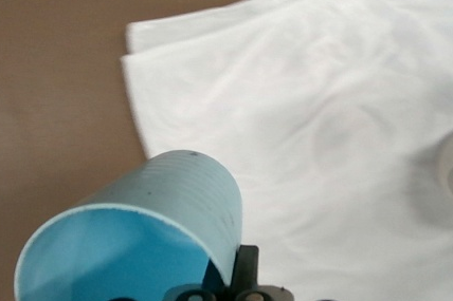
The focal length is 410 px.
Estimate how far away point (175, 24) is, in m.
0.382
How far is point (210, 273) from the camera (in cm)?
13.8
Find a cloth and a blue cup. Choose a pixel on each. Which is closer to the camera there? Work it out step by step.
Cloth: at (324, 86), depth ~ 40.3 cm
Blue cup: at (141, 239), depth ~ 20.6 cm
Compare the depths: 20.6 < 40.3
Closer: blue cup
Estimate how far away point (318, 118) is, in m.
0.407
